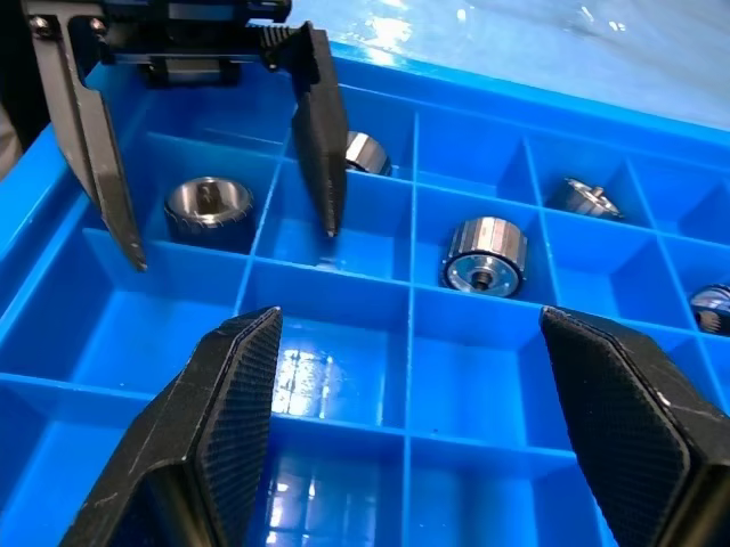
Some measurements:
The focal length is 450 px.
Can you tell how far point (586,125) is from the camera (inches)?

7.7 inches.

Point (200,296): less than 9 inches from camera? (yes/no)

Yes.

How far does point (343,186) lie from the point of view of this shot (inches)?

6.2 inches.

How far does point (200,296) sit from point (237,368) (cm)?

9.6 centimeters.

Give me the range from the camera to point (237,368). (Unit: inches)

2.9 inches.

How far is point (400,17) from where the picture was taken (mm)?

329 millimeters.

